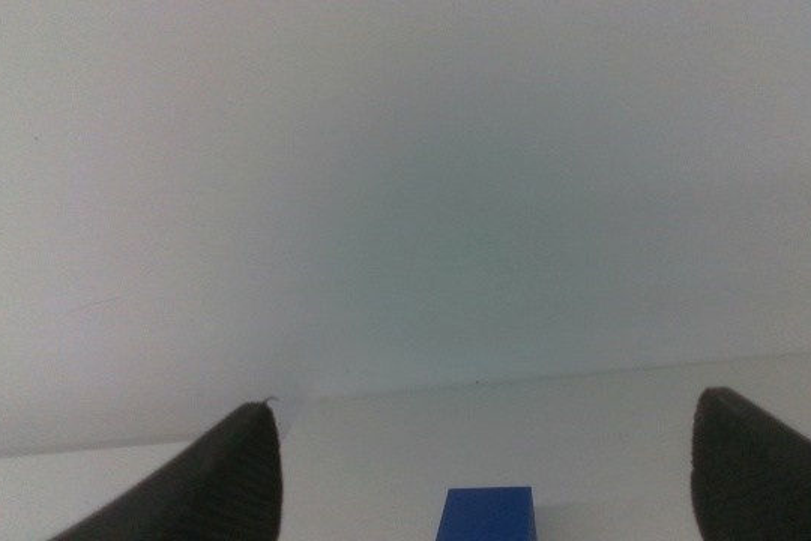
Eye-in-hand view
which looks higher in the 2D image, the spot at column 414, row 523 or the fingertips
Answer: In the 2D image, the fingertips appear higher than the spot at column 414, row 523.
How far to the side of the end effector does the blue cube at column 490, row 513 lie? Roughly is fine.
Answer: Roughly 0.01 m right for the blue cube at column 490, row 513.
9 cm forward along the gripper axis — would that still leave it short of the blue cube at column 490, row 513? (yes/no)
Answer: yes
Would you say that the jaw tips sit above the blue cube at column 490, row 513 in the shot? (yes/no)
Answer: Yes.
